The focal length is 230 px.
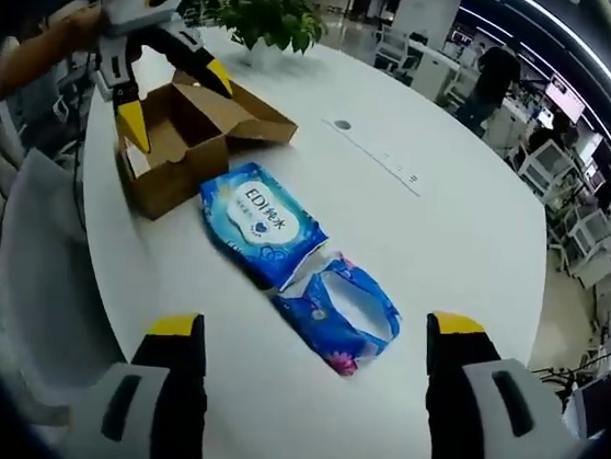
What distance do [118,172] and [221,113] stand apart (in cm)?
24.8

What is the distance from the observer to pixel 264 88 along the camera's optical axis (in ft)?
1.882

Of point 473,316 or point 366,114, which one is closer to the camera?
point 473,316

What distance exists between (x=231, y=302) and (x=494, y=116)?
297.6 cm

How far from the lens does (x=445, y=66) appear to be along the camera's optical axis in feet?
6.207

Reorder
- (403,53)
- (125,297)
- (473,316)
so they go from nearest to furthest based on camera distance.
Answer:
(125,297) → (473,316) → (403,53)

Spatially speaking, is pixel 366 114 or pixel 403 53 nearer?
pixel 366 114

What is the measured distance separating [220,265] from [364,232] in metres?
0.220

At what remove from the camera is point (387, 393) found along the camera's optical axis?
0.228 meters

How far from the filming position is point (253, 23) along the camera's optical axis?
1.583 ft

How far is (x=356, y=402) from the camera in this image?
8.69 inches

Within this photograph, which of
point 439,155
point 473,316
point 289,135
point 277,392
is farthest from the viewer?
point 439,155

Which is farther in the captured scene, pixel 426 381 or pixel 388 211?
pixel 388 211

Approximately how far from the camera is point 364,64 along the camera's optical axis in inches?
34.69

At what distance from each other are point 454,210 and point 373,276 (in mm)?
267

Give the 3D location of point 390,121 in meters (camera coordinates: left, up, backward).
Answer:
(-0.241, 0.307, -0.573)

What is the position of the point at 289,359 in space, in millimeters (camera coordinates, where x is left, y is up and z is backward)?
(20, -156, -244)

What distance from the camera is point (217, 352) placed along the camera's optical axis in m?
0.235

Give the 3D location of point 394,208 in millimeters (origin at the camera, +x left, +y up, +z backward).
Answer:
(-161, 37, -394)

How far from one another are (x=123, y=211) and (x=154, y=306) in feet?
0.599

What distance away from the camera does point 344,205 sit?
38.0cm

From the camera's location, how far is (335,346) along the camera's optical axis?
230 millimetres

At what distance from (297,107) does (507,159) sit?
8.926ft
